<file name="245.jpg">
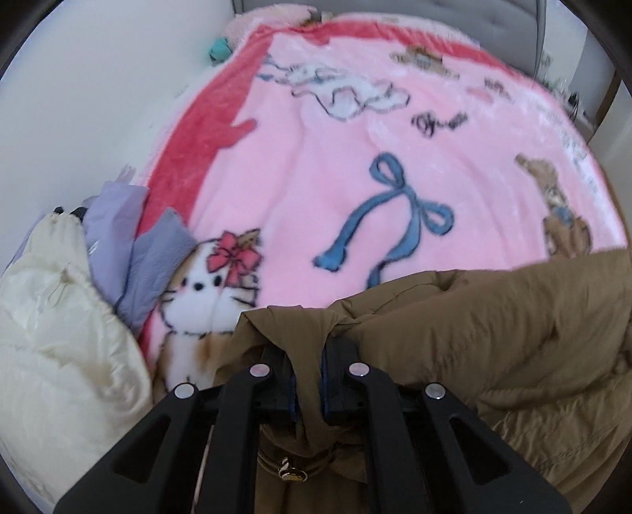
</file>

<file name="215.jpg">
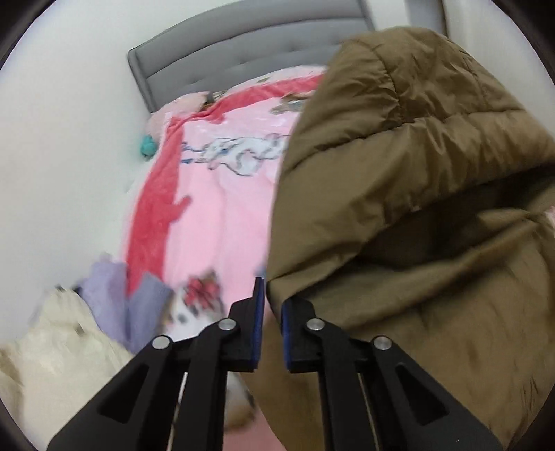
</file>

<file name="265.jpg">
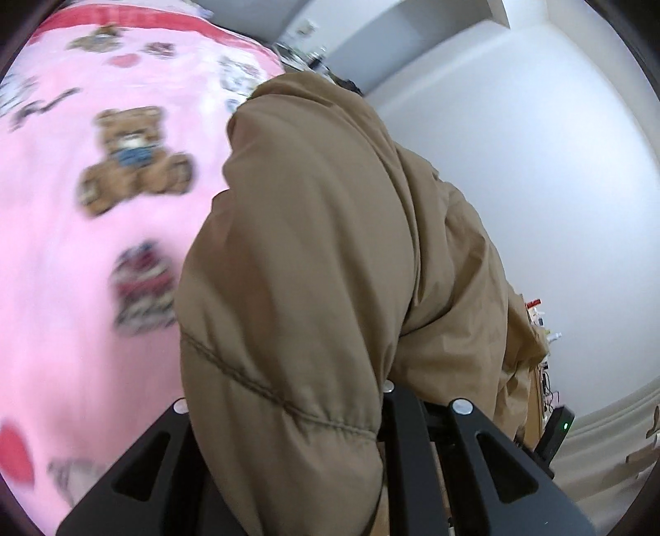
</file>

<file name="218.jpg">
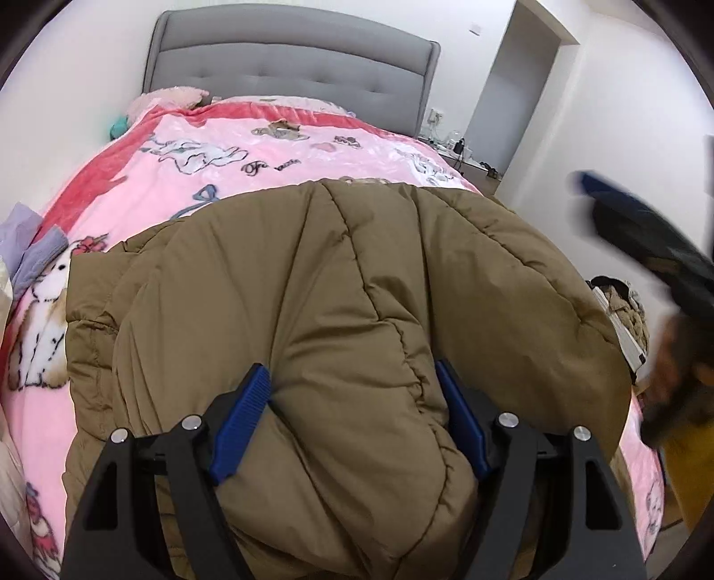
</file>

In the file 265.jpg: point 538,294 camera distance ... 143.0 cm
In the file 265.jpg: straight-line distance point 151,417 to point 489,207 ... 214.0 cm
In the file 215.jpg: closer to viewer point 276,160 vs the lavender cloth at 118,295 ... The lavender cloth at 118,295
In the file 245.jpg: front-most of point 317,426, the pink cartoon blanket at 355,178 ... Point 317,426
